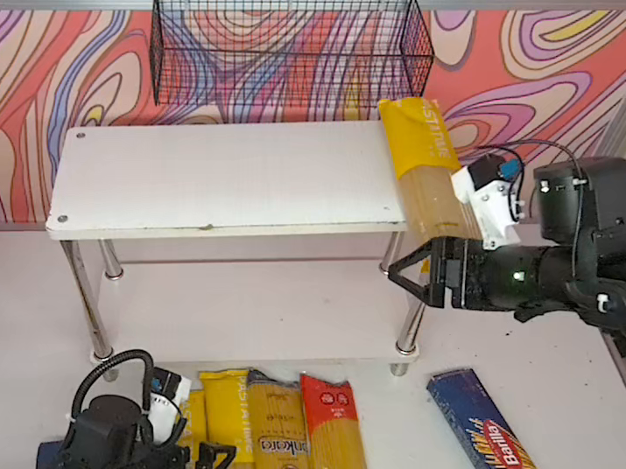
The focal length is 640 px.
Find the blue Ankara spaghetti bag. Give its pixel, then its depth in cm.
(287, 449), 91.3 cm
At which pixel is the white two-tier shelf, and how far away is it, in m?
(313, 179), 0.802 m
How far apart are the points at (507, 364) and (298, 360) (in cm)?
36.0
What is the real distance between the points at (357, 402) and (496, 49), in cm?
60.2
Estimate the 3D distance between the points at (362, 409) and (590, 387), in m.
0.376
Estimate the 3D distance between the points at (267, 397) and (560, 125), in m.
0.712
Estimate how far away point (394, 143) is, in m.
0.825
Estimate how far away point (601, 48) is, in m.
1.019
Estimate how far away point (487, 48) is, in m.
1.019
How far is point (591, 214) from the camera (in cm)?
49.4
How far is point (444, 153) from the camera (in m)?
0.783
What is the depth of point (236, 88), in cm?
106.5
